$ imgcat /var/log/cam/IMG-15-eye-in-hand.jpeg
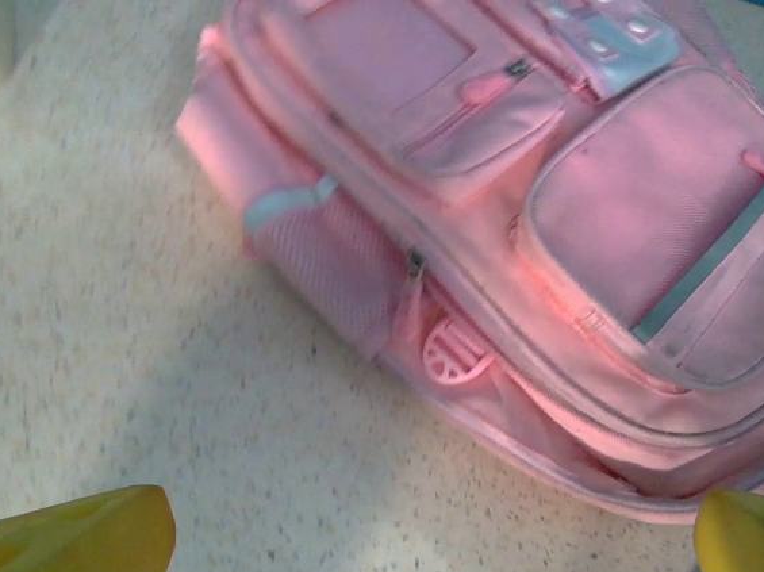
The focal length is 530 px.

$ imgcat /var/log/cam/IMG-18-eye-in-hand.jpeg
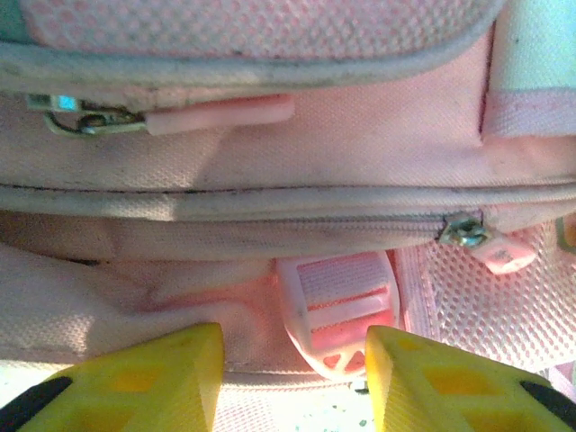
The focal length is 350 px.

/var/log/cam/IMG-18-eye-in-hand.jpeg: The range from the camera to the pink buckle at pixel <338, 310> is 8.4 cm.
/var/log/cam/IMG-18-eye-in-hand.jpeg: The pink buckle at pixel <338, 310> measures 3.0 cm across.
